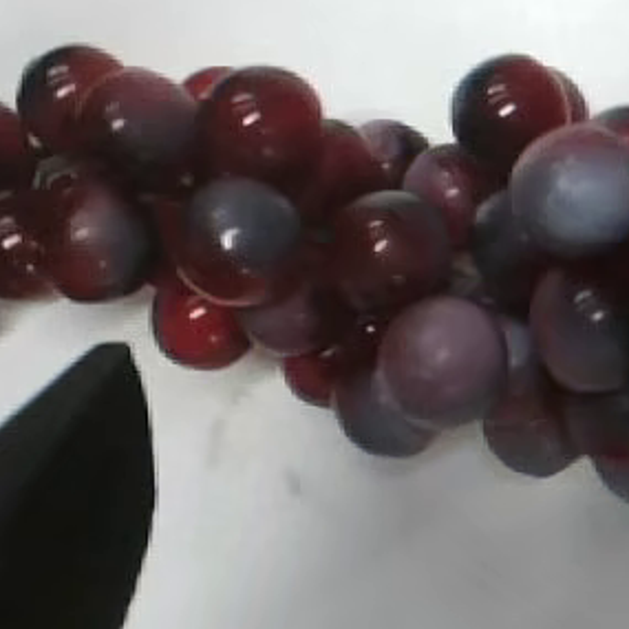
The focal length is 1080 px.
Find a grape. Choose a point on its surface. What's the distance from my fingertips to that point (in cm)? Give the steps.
Where the fingertips would meet: pixel (435, 429), depth ≈ 12.1 cm
Grape: pixel (577, 186), depth ≈ 12.9 cm
Ahead = object depth - fingertip depth = 12.9 - 12.1 = 0.8 cm
Right of the fingertips ≈ 1.7 cm
Down from the fingertips ≈ -2.7 cm
Distance = √(ahead² + right² + down²) = √(0.8² + 1.7² + (-2.7)²) = 3.3 cm
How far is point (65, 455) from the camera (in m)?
0.10
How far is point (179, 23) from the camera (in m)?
0.20
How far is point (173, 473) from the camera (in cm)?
20.0
